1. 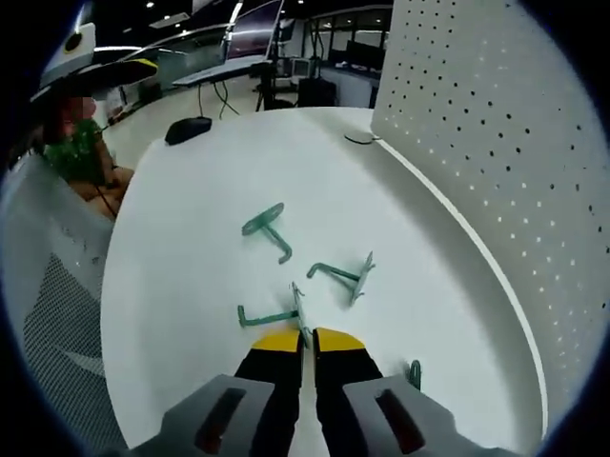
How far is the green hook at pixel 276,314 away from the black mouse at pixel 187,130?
14.2 in.
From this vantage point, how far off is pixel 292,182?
8.8 in.
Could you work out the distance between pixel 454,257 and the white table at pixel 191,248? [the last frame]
10.4 in.
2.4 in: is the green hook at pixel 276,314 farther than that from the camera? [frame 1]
Yes.
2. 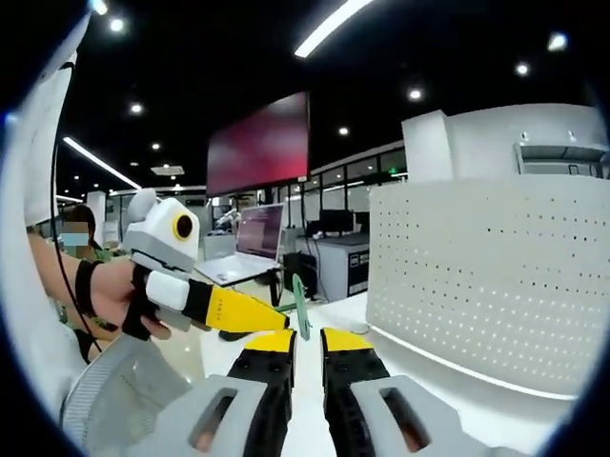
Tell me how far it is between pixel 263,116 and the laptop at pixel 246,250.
23.6 in.
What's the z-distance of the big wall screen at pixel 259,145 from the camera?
27.9 in.
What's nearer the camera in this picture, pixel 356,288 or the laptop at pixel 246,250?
The laptop at pixel 246,250.
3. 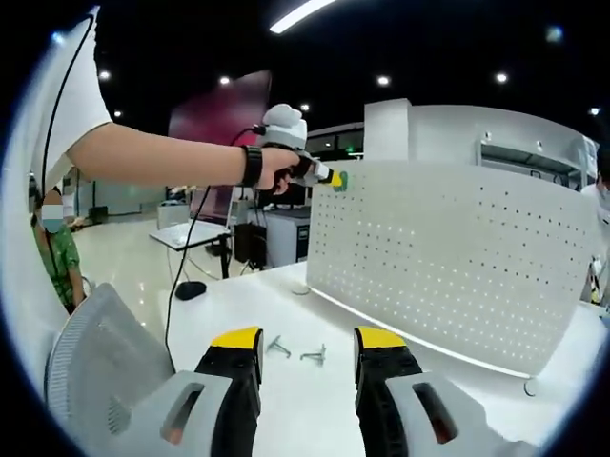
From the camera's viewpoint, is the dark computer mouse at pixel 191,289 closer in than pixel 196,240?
Yes.
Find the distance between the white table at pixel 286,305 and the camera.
20.0 in.
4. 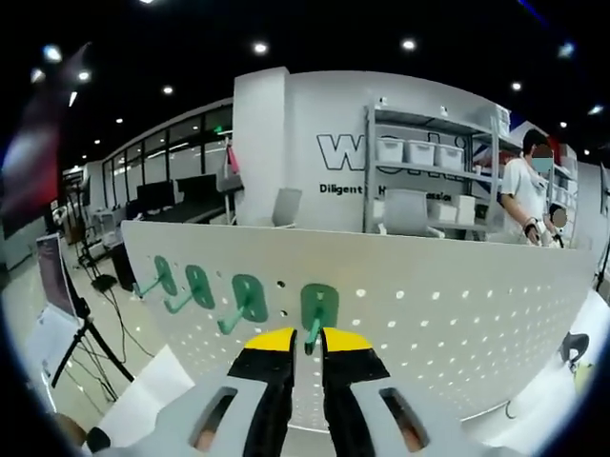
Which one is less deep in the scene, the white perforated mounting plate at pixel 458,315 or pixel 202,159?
The white perforated mounting plate at pixel 458,315.
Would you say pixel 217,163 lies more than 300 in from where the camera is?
No.
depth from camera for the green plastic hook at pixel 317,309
5.2 in.
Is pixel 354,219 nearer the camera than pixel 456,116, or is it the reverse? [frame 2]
Pixel 456,116.
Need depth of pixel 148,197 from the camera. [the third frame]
176.7 in.
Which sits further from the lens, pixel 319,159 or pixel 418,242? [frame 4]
Pixel 319,159.
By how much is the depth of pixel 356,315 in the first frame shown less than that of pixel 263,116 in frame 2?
22.0 in.
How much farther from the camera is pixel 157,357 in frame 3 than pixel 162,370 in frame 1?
5.7 in.
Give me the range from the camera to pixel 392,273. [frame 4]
4.4 in.
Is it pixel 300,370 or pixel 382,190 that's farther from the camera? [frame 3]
Pixel 382,190.
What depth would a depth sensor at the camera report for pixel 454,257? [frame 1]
6.8 in.
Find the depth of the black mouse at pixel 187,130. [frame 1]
11.5 in.
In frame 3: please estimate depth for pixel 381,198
15.8 in.
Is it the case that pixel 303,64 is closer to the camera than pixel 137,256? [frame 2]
No.
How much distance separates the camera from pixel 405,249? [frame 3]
14.7 in.
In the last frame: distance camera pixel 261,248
4.9 in.
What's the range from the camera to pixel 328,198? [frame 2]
207.9 in.
